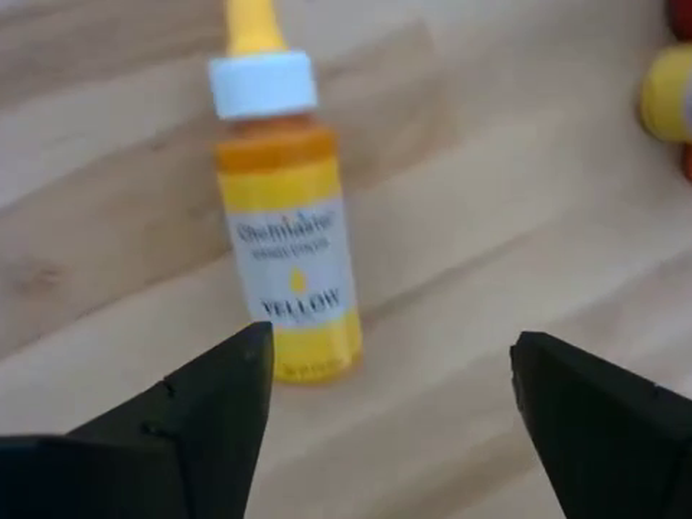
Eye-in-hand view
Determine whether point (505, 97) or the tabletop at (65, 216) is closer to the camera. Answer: the tabletop at (65, 216)
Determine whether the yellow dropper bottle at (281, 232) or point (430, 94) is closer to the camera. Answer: the yellow dropper bottle at (281, 232)
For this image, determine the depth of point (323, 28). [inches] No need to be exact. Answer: I'd say 6 in.
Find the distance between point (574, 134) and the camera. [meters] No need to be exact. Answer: It's 0.17 m away.
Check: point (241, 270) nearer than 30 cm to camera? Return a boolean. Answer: true
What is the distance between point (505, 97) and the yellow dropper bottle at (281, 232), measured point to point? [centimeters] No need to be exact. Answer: I'd say 10 cm.
